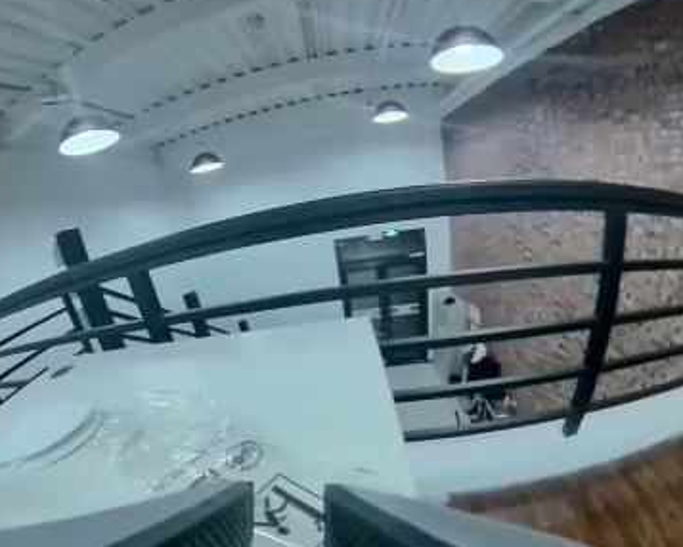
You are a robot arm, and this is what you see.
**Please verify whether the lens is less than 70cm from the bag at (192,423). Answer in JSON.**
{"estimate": true}

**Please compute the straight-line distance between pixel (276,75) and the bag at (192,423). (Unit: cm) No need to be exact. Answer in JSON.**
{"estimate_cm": 474}

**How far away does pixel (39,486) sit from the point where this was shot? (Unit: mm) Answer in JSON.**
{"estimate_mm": 158}

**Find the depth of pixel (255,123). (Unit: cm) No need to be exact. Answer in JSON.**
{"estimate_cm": 550}

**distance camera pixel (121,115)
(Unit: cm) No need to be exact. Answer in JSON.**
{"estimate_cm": 352}

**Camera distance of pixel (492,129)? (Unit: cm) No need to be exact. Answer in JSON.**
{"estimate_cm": 411}

